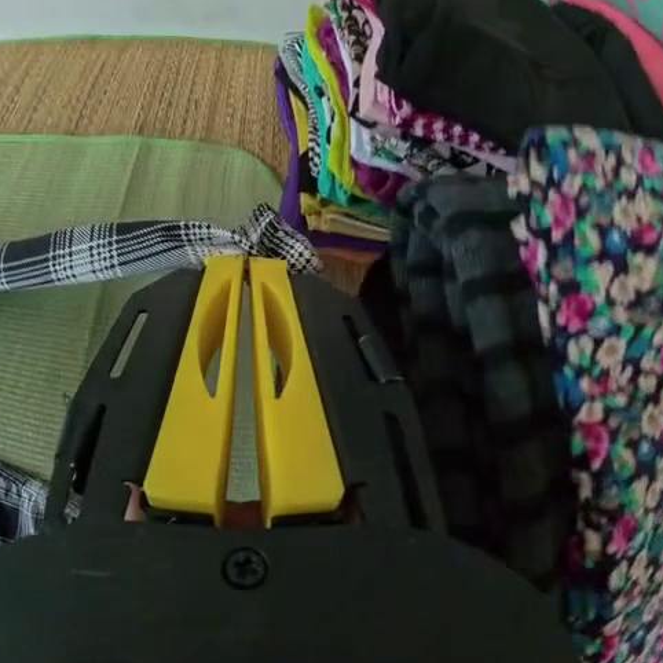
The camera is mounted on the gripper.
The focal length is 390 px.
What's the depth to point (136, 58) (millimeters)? Estimated at 516mm.
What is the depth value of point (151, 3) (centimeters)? Approximately 48.2cm.
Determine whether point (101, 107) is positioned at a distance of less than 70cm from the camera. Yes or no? yes
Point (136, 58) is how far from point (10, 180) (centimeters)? Best guess: 32.2cm.
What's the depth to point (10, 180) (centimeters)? Its depth is about 41.3cm.
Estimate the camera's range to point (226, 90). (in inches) Close to 21.4in.
